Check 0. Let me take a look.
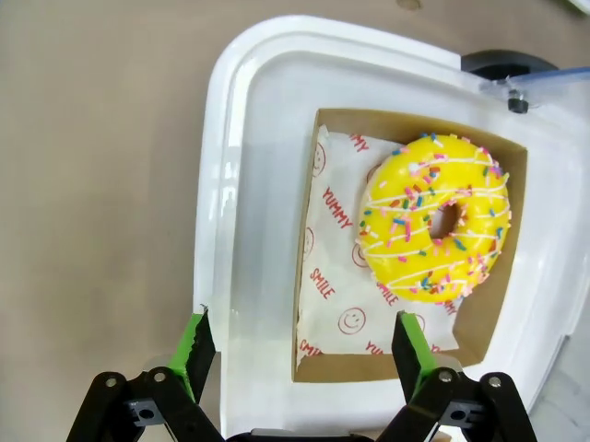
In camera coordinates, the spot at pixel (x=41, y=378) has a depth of 19.1cm.
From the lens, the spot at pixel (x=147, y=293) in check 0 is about 18.6cm away.
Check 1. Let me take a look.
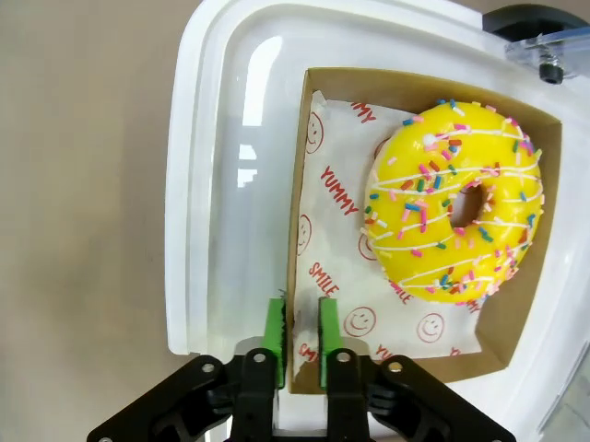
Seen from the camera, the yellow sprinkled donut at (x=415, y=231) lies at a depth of 12.5cm.
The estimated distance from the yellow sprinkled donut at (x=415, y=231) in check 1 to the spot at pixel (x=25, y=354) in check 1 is 26.9cm.
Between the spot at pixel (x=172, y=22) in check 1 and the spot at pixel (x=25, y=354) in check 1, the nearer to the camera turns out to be the spot at pixel (x=172, y=22) in check 1.
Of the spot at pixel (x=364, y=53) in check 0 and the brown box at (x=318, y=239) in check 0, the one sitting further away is the brown box at (x=318, y=239) in check 0.
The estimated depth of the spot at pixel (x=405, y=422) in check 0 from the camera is 7.2cm.
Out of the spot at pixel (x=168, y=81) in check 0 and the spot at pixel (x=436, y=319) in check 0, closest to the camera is the spot at pixel (x=168, y=81) in check 0.
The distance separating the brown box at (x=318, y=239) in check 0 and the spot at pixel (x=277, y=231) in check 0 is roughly 2.3cm.
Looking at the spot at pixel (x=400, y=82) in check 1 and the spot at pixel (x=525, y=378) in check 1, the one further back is the spot at pixel (x=525, y=378) in check 1.
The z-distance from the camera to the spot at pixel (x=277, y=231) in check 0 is 18.0cm.
